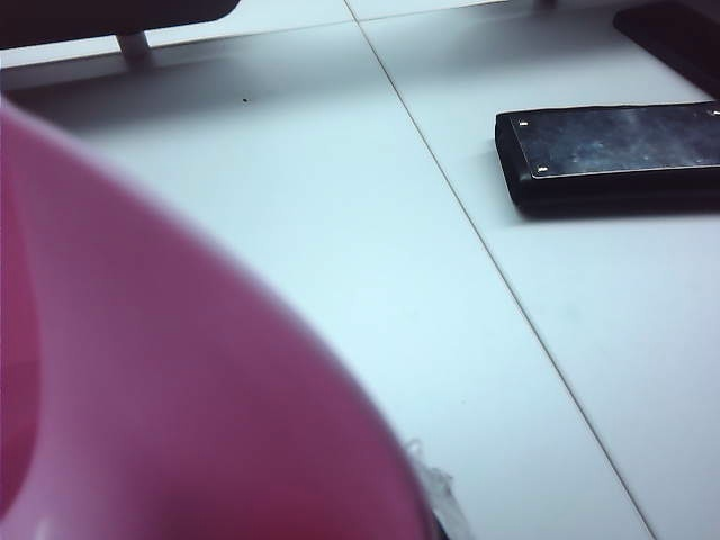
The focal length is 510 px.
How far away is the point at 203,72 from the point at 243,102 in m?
0.062

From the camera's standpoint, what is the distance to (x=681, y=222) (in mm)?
341

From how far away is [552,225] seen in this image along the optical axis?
338 millimetres

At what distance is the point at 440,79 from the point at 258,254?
242 mm

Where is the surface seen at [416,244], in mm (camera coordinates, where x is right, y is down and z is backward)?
(32, -15, -327)

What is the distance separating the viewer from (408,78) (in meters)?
0.450

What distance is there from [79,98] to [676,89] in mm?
506

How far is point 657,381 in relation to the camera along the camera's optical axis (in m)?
0.267

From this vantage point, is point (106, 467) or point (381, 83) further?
point (381, 83)

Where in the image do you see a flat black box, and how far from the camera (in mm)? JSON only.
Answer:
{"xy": [613, 152], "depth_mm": 349}

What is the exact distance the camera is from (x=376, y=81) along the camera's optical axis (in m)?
0.446

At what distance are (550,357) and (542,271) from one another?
2.33 inches

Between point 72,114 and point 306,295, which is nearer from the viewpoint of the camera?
point 306,295

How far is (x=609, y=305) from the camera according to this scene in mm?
297

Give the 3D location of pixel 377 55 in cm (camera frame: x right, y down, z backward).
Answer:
(1.0, -19.6, -47.4)

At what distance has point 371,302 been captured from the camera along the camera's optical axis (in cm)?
29.9

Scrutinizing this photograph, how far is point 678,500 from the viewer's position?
0.230 meters

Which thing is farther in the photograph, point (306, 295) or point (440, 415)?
point (306, 295)

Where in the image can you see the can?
(170, 372)
